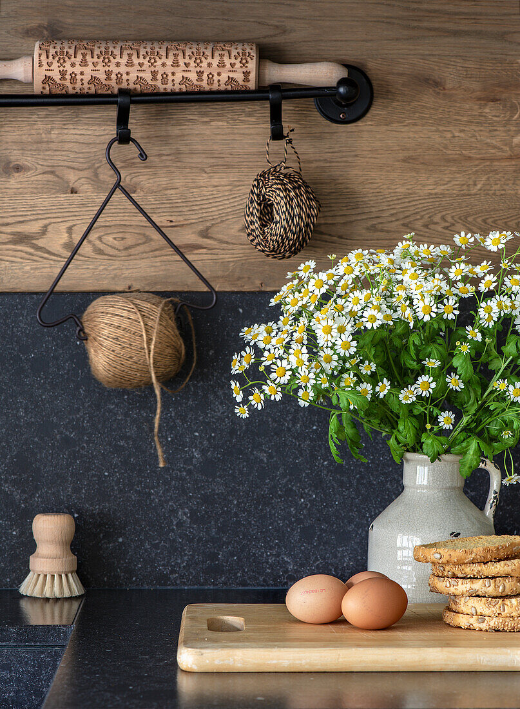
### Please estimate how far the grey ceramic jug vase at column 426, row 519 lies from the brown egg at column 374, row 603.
roughly 13.2 centimetres

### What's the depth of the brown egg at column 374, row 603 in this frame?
roughly 94.7 centimetres

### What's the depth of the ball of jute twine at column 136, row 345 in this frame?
roughly 113.3 centimetres

